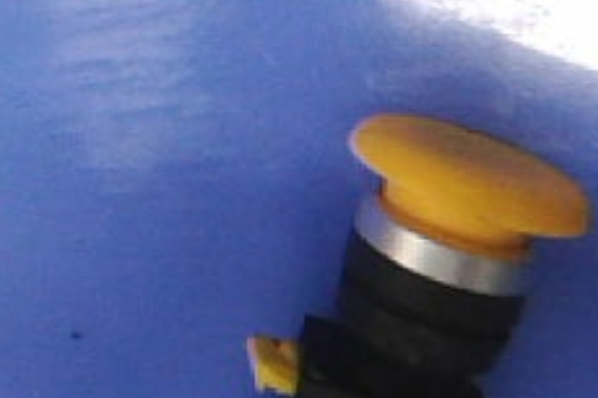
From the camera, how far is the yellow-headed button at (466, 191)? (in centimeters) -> 18.7 centimeters
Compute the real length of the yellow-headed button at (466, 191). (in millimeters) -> 36 millimeters
